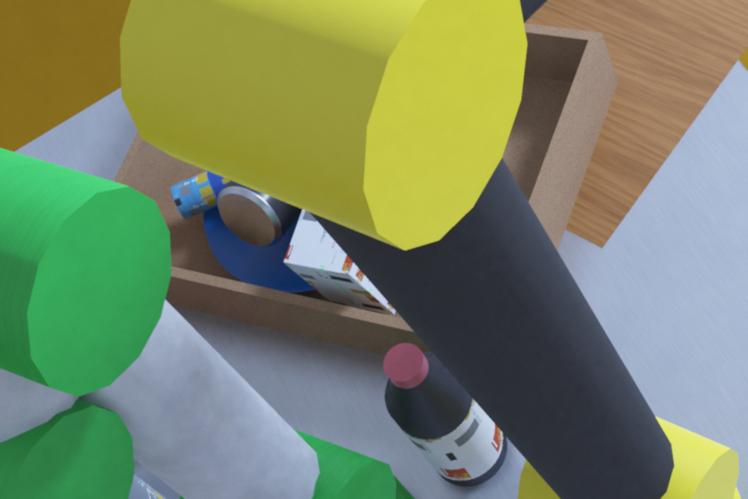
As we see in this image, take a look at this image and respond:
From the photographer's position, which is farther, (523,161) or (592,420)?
(523,161)

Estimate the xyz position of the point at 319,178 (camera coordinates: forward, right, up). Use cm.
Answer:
(53.5, -1.9, 2.5)

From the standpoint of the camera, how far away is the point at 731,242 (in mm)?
1245

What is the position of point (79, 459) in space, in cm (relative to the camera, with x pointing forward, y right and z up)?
(84.0, -16.2, -11.6)

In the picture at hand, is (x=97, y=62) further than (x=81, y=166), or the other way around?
(x=97, y=62)

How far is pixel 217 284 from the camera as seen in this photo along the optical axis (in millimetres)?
1298

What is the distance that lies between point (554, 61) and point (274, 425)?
0.495 m

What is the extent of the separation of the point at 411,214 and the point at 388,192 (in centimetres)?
2.2

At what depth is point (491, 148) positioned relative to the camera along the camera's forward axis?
1.933 ft

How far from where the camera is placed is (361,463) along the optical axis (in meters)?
1.082

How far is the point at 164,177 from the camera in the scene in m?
1.445

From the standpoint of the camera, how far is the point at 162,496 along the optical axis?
1.281 meters

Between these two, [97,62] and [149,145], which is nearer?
[149,145]

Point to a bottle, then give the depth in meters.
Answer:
(442, 417), 1.113 meters

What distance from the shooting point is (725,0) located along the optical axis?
4.453ft

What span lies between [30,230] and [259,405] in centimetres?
29.2

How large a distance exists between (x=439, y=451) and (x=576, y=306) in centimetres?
41.0

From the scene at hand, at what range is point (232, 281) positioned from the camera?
129.5 centimetres
